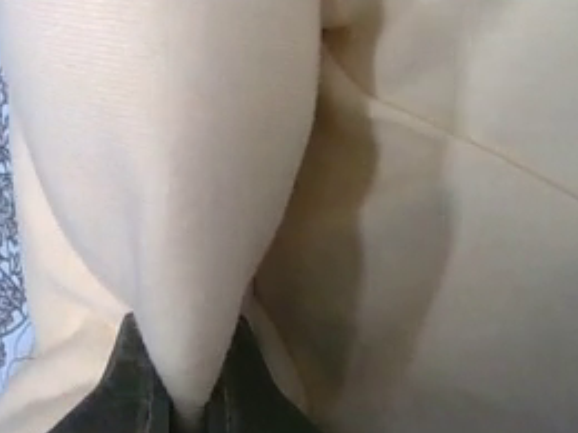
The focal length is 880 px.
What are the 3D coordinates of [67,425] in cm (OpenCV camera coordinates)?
(-2.4, 2.3, 9.4)

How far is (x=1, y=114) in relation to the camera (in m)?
0.212

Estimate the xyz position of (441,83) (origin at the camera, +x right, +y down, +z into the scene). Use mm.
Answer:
(20, -18, 122)

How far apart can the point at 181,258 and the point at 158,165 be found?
0.012 metres

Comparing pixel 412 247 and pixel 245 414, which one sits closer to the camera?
pixel 245 414

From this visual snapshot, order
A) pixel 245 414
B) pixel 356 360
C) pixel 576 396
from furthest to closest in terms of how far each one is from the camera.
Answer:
pixel 356 360
pixel 576 396
pixel 245 414

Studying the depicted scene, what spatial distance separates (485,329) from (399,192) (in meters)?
0.023

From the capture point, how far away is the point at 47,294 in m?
0.158

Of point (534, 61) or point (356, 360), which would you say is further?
point (356, 360)

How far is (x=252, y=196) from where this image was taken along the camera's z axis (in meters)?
0.117

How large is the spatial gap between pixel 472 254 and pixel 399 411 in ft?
0.096

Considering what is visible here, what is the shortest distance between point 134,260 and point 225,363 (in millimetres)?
18

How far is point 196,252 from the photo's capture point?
112 millimetres

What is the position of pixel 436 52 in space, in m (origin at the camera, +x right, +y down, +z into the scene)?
(0.020, -0.022, 0.120)

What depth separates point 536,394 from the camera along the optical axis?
0.401 ft

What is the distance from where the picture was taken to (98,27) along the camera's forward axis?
0.110 metres

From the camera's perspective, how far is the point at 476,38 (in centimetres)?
11.8

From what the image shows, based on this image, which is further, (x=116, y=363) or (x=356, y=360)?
(x=356, y=360)

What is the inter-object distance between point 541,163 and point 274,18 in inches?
1.53

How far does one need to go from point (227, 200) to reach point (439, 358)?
4.3 cm

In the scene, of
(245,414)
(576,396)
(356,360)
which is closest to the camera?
(245,414)

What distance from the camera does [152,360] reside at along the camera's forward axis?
115 millimetres

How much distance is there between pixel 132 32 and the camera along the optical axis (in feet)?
0.355
